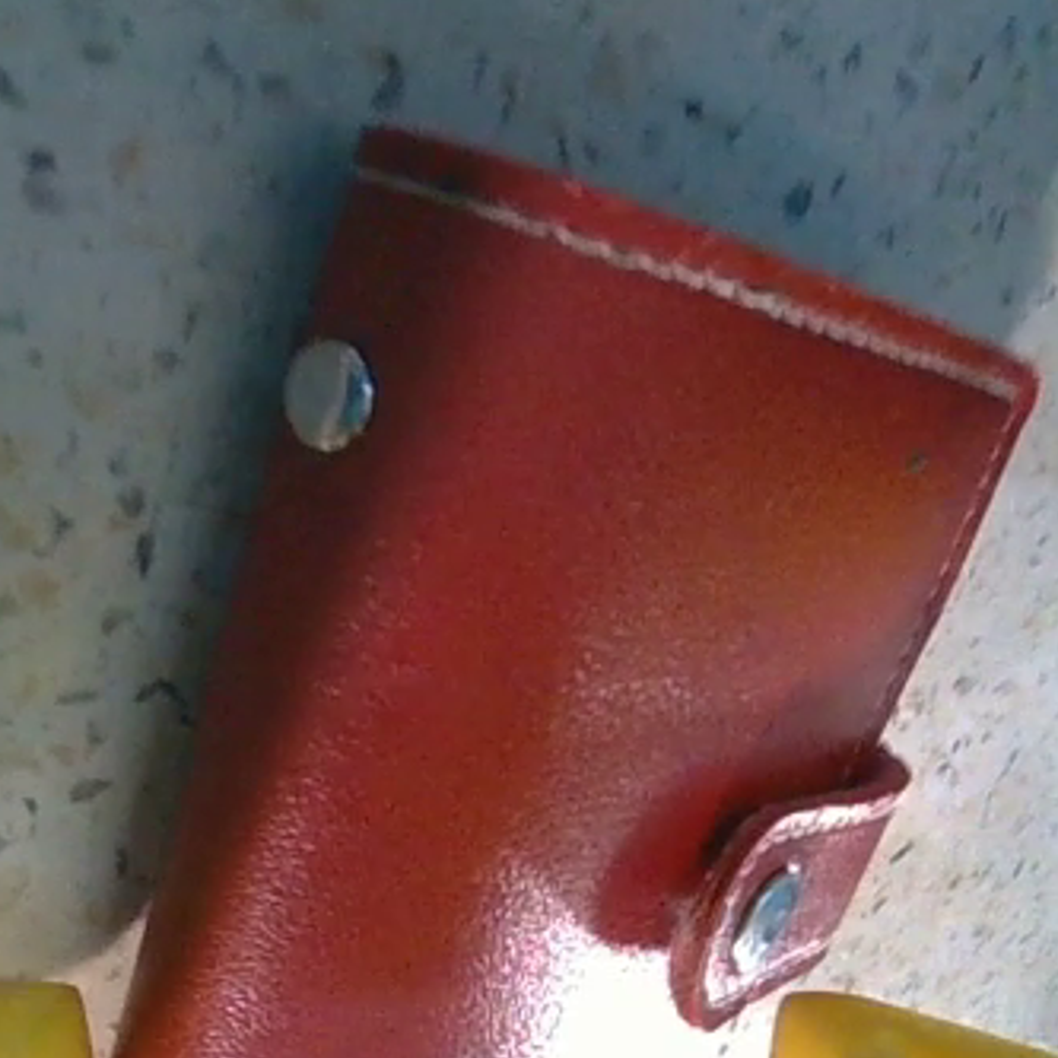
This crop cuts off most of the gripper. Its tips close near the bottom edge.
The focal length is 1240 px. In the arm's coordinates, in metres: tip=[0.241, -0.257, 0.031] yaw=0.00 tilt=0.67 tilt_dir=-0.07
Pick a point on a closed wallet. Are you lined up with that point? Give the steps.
Closed wallet: pixel (570, 697)
Spot straight below the gripper: (418, 1045)
Error right in the picture ≈ 0.012 m
Error up in the picture ≈ 0.028 m
Picture right, in the arm's axes = (cos(yaw), sin(yaw)) = (cos(0.00), sin(0.00)) = (1.000, 0.000)
Picture up, in the arm's axes = (-sin(yaw), cos(yaw)) = (0.000, 1.000)
Move = error right * picture right + error up * picture up = 0.012 * (1.000, 0.000) + 0.028 * (0.000, 1.000) = (0.012, 0.028) m
New position = tip + move = (0.241, -0.257) + (0.012, 0.028) = (0.253, -0.229) m
Distance to move = sqrt(0.012^2 + 0.028^2) = 0.030 m
Lined up (within 0.02 m)? 0.030 >= 0.02, so no
